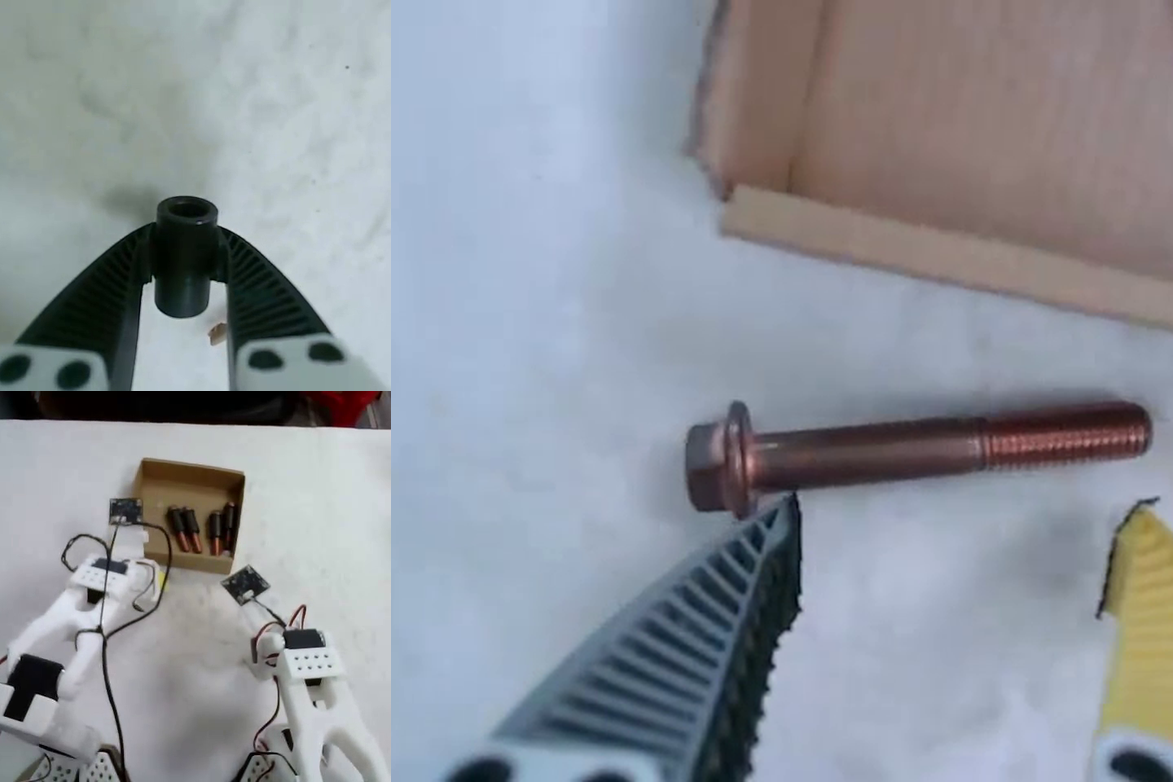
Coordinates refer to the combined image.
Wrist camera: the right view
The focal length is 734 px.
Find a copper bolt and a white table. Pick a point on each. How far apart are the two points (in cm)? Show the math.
Copper bolt: pixel (916, 453), depth ≈ 15.3 cm
White table: pixel (499, 247), depth ≈ 14.6 cm
Gap in the image plane ≈ 9.3 cm
Depth gap = 15.3 - 14.6 = 0.7 cm
Distance = √(gap in the image plane² + depth gap²) = √(9.3² + 0.7²) = 9.3 cm
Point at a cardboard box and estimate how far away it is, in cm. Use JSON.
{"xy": [1022, 277], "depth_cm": 12.8}
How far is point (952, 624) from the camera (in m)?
0.17
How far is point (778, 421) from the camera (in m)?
0.16
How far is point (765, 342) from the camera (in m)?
0.15
